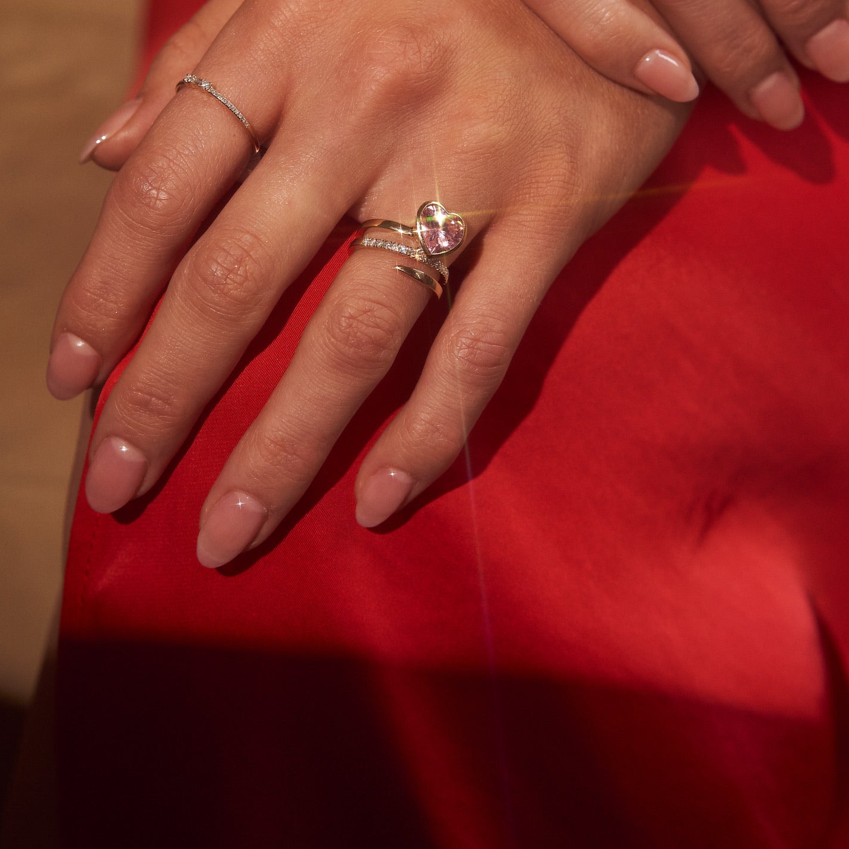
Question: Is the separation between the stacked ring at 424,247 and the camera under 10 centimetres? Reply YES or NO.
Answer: NO.

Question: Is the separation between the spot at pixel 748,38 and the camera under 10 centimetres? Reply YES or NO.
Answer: NO.

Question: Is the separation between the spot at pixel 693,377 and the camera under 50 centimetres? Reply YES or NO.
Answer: YES.

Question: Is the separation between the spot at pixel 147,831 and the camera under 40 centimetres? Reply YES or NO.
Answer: YES.

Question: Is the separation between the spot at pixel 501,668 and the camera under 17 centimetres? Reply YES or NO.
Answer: NO.

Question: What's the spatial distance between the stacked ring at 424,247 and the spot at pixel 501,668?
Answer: 7.4 centimetres.

